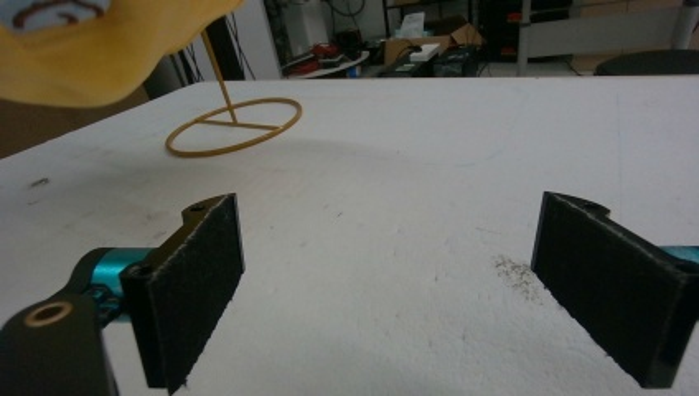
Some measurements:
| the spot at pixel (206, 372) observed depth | 150 mm. |
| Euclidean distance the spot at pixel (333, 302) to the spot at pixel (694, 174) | 214 mm. |
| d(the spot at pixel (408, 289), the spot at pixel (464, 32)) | 2383 mm. |
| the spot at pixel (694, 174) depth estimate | 201 mm. |
